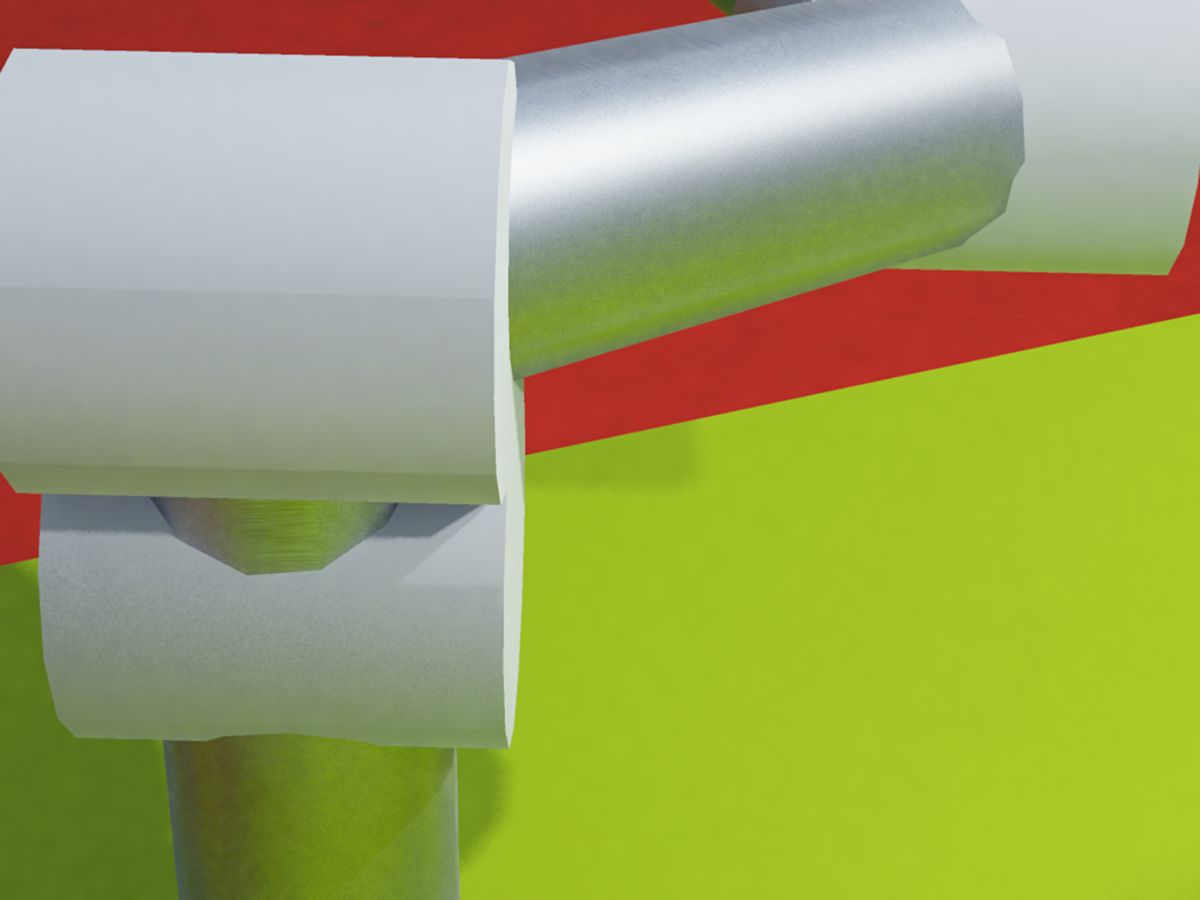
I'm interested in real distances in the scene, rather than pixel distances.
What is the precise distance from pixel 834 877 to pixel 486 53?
7.592 ft

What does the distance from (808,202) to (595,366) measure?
5.890 ft

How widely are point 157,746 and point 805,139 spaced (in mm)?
358

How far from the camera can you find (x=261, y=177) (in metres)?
0.504

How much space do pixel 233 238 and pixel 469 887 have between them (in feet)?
1.138

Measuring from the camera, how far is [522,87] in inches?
22.41

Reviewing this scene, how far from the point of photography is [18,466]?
527 millimetres

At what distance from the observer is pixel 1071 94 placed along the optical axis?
0.670 m

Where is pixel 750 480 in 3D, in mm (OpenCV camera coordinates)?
(59, 12, 997)

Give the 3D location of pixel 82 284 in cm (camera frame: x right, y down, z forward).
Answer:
(-10.2, -3.3, 50.1)

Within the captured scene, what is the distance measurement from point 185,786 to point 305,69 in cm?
19.3

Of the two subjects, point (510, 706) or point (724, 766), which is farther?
point (724, 766)

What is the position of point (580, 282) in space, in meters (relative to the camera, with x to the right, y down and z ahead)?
(-0.004, -0.037, 0.565)

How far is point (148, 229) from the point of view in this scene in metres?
0.502

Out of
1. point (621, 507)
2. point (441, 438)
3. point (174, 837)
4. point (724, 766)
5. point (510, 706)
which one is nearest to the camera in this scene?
point (441, 438)

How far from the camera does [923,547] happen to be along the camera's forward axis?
3.148 feet

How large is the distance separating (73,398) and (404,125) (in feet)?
0.283

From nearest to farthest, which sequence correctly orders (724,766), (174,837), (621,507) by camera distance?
(174,837), (724,766), (621,507)

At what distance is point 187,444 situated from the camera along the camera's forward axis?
51.9cm

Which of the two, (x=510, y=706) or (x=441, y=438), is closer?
(x=441, y=438)

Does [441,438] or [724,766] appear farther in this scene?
[724,766]

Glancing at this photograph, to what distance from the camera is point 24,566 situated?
0.941 metres

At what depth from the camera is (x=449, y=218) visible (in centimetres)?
50.2
